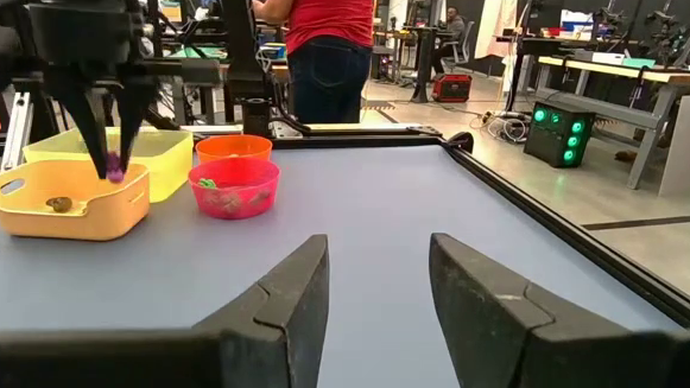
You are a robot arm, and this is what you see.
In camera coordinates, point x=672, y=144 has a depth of 2.659 m.
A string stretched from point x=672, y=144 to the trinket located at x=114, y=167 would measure 3.393 m.
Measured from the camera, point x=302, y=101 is 1.246 m away.
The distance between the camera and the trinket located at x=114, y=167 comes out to 0.317 m.
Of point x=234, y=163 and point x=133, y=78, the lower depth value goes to point x=133, y=78.
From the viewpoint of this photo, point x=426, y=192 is 0.579 m away.
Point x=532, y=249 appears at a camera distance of 0.443 m.
